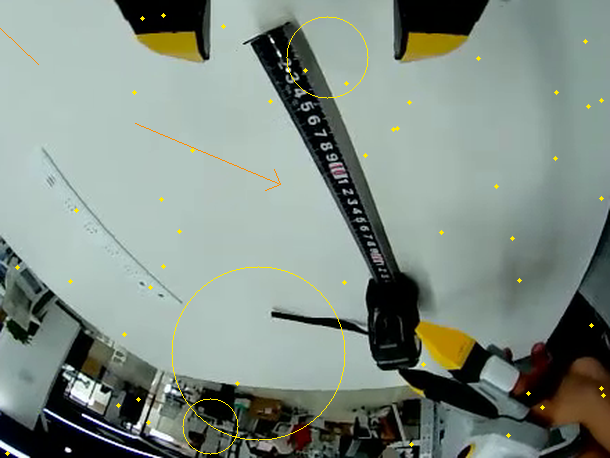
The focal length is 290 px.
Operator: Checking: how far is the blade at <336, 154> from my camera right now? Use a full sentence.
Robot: From the lens, the blade at <336, 154> is about 18.6 cm away.
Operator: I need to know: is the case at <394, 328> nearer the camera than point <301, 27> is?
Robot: no
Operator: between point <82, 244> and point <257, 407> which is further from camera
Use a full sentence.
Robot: Given point <82, 244> and point <257, 407>, the farther one from the lens is point <257, 407>.
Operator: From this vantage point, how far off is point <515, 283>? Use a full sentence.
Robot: The camera is separated from point <515, 283> by 27.8 cm.
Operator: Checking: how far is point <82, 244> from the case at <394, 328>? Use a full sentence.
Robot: In the real scene, point <82, 244> and the case at <394, 328> are separated by 44.7 cm, point to point.
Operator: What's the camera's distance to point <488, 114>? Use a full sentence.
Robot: Looking through the camera, point <488, 114> is about 15.7 cm away.
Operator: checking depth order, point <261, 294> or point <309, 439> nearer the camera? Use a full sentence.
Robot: Between point <261, 294> and point <309, 439>, the one more in the foreground is point <261, 294>.
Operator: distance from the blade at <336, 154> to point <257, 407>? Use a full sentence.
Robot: A string stretched from the blade at <336, 154> to point <257, 407> would measure 493.3 cm.
